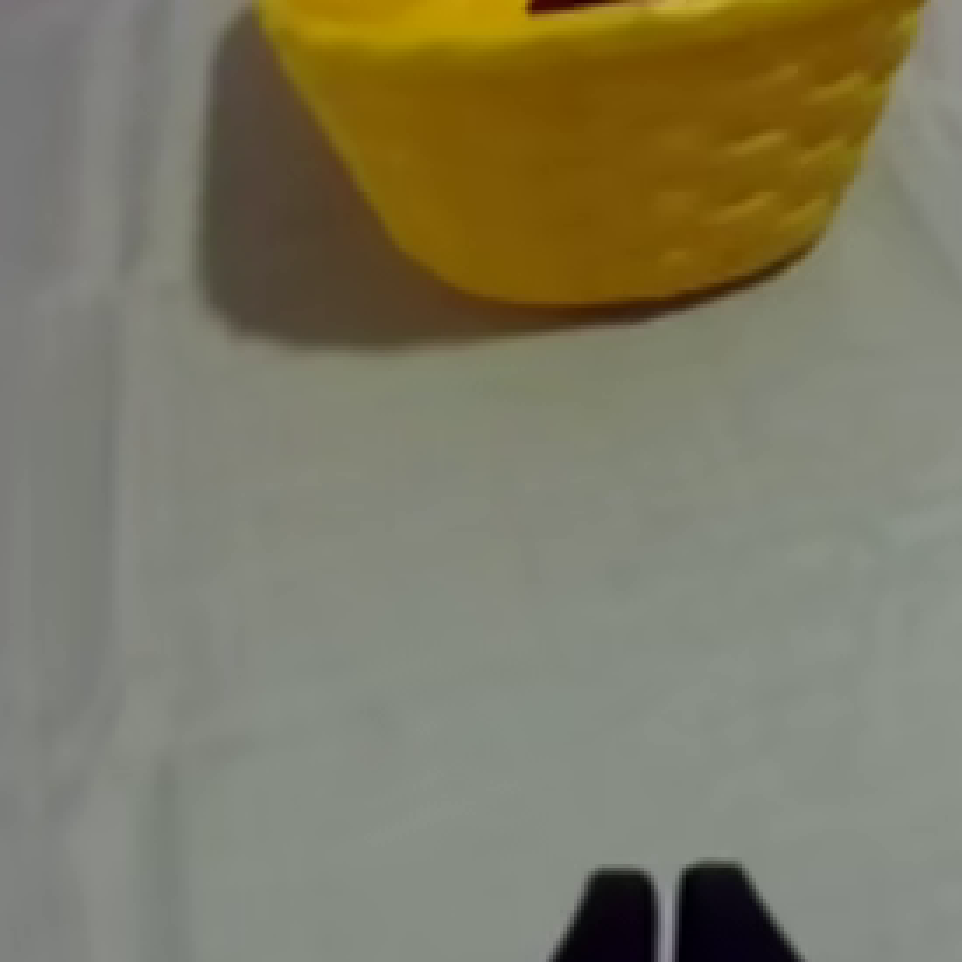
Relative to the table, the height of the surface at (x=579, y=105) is 0.09 metres.
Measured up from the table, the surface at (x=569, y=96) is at 0.09 metres.
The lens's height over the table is 0.29 metres.
